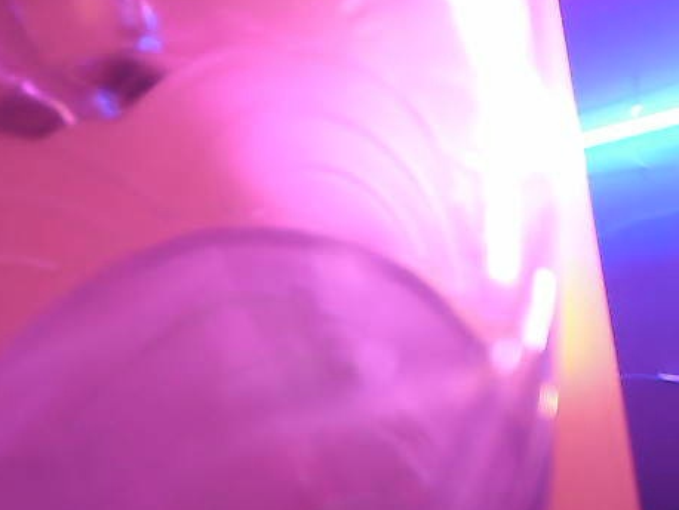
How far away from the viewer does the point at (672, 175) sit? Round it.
approximately 1.6 metres

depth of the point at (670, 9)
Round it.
approximately 1.5 metres

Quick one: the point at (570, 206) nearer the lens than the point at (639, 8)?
yes

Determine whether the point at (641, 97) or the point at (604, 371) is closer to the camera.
the point at (604, 371)

